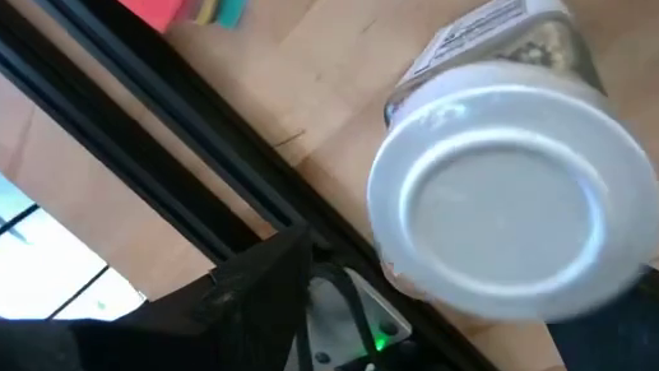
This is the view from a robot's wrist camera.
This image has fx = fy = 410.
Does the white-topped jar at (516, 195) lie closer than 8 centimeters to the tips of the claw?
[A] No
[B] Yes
[B] Yes

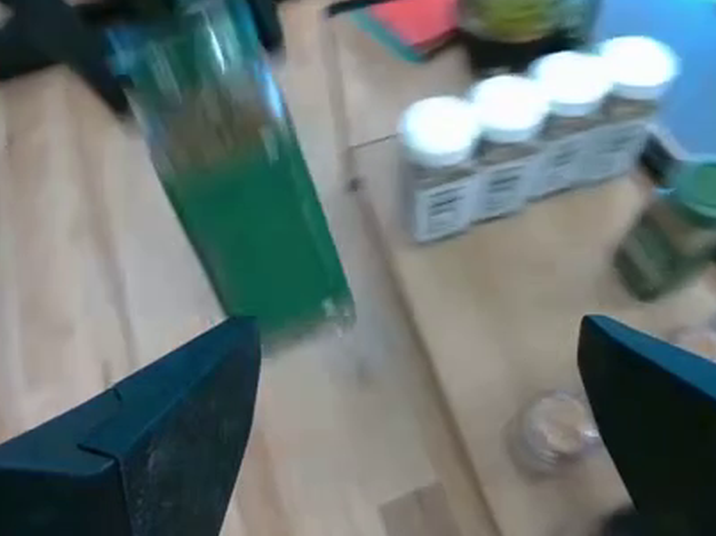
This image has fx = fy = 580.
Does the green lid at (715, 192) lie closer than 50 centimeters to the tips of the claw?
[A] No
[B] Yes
[B] Yes

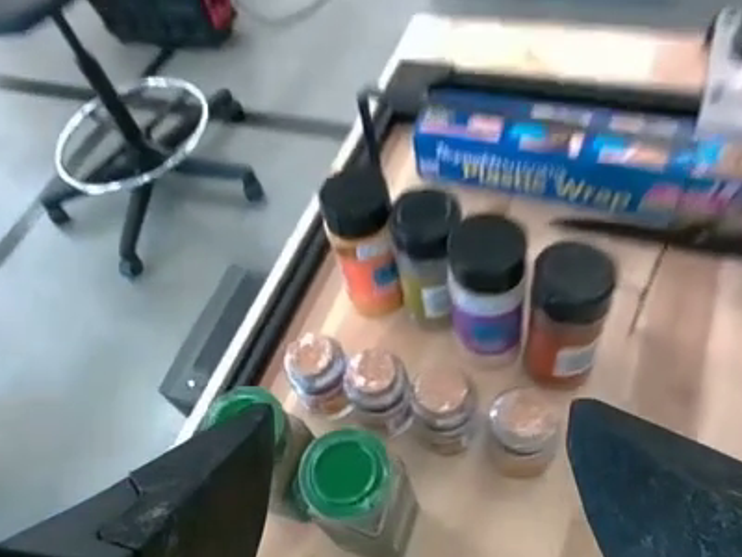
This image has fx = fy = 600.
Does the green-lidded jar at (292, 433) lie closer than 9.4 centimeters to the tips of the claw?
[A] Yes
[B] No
[B] No

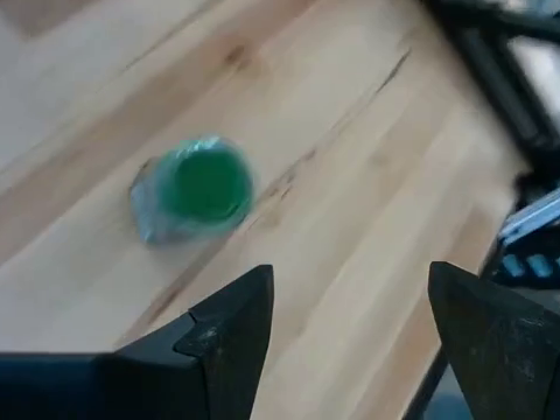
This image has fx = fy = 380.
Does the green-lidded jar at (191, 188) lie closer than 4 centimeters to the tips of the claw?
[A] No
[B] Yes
[A] No

